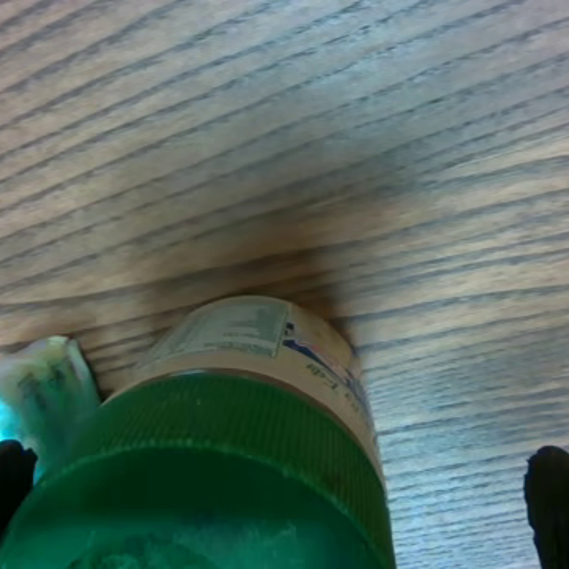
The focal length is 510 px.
- Dragging a cursor across the photo from the right edge to the left edge, which would it pass first, the green-lidded jar or the teal packet near (26, 400)?
Options: the teal packet | the green-lidded jar
- the green-lidded jar
- If the picture were reflected across its vertical centre line, is the teal packet near (26, 400) then to the left or right of the green-lidded jar?
Options: left | right
- right
- Would a stick that only spans the distance from the camera to the green-lidded jar be long enough to touch the teal packet near (26, 400) from the camera?
Options: no | yes
- no
- If you ran a tape measure from the lens to each object, which of the teal packet near (26, 400) or the green-lidded jar would give the smaller reading?
Options: the green-lidded jar | the teal packet
- the green-lidded jar
